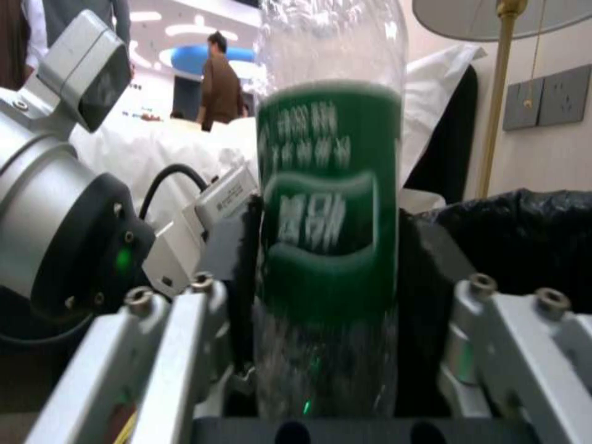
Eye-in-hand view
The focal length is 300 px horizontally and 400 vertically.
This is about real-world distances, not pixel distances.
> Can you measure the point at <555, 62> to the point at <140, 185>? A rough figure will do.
37 inches
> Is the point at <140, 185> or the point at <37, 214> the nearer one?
the point at <37, 214>
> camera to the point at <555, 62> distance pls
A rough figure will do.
27 inches
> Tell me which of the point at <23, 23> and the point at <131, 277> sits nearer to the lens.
the point at <131, 277>
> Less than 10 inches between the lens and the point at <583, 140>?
no
